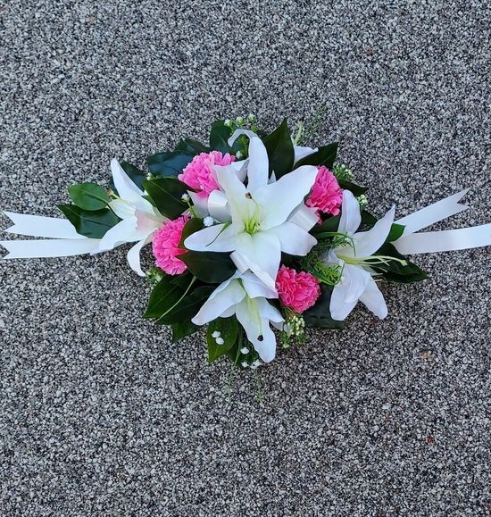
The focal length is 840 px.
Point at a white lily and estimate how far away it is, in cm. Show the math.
Location: (261, 215)
Edges: (246, 269), (262, 144)
Apparent size = √((262 - 246)² + (269 - 144)²) = 126 px
Real size ≈ 14.2 cm
Depth = focal length × real size / apparent size = 840 × 14.2 / 126 = 94.7 cm
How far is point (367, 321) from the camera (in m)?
1.157
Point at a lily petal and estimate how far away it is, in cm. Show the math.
Location: (257, 328)
Edges: (244, 299), (271, 360)
Apparent size = √((271 - 244)² + (360 - 299)²) = 67 px
Real size ≈ 8.1 cm
Depth = focal length × real size / apparent size = 840 × 8.1 / 67 = 101.6 cm
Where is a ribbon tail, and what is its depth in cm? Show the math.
Location: (433, 213)
Edges: (401, 237), (468, 191)
Apparent size = √((468 - 401)² + (237 - 191)²) = 81 px
Real size ≈ 10.6 cm
Depth = focal length × real size / apparent size = 840 × 10.6 / 81 = 109.9 cm
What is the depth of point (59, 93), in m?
1.176
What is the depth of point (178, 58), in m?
1.182
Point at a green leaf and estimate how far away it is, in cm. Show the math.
Location: (89, 220)
Edges: (58, 207), (114, 225)
Apparent size = √((114 - 58)² + (225 - 207)²) = 59 px
Real size ≈ 7.6 cm
Depth = focal length × real size / apparent size = 840 × 7.6 / 59 = 108.2 cm
